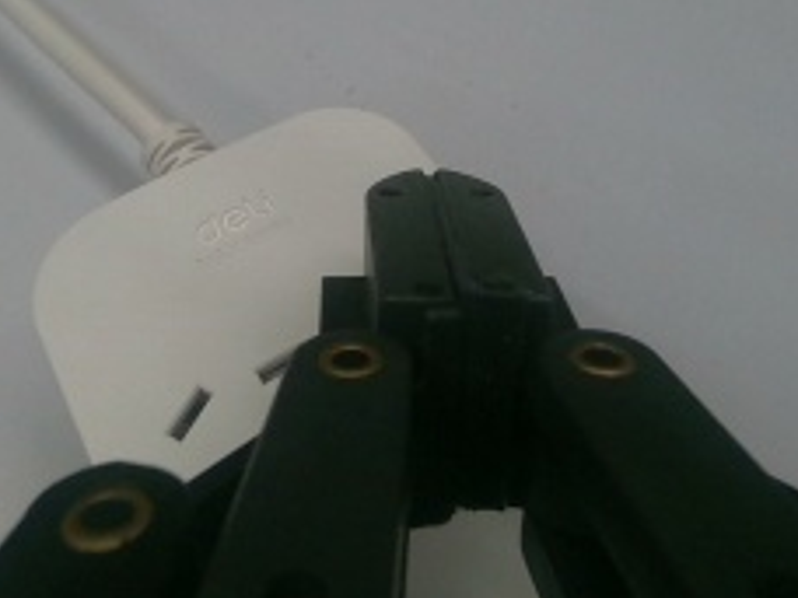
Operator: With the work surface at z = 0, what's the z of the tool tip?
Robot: 4 centimetres
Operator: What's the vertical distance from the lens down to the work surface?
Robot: 13 centimetres
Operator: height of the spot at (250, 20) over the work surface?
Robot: 0 centimetres
